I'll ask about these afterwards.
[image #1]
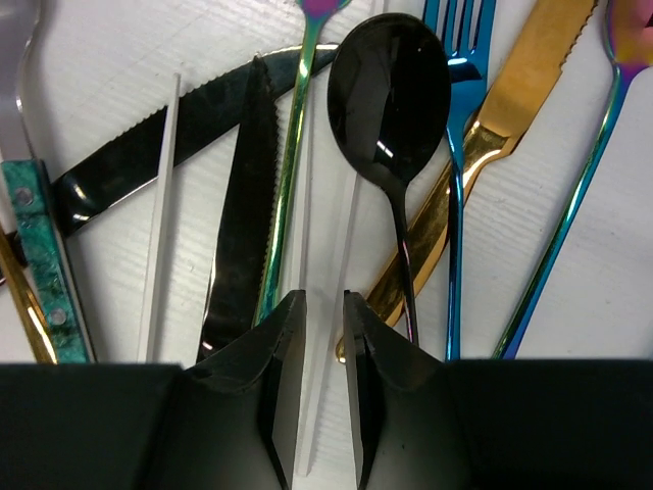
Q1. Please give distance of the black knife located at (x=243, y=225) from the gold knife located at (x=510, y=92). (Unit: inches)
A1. 4.1 inches.

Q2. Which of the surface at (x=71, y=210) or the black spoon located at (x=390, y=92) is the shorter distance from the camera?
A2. The black spoon located at (x=390, y=92).

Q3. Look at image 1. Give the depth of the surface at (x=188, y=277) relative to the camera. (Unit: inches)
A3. 6.3 inches.

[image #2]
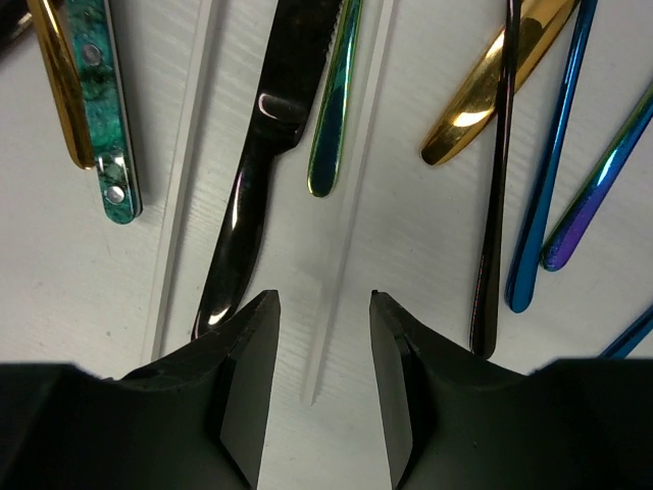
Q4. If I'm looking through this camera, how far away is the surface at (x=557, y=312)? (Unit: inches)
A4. 6.7 inches.

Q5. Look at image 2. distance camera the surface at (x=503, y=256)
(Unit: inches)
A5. 6.3 inches.

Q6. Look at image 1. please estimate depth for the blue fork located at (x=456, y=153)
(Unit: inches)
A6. 5.5 inches.

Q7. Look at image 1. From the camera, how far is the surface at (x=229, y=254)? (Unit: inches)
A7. 6.1 inches.

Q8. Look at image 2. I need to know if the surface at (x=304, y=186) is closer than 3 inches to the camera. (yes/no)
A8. No.

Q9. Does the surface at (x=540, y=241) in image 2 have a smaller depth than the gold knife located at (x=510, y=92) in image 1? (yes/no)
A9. No.

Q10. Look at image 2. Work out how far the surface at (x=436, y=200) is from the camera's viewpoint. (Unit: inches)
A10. 6.0 inches.

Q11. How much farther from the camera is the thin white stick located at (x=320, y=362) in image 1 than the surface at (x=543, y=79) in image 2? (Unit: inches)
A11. 1.5 inches.

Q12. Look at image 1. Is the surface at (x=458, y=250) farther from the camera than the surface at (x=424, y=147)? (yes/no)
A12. Yes.

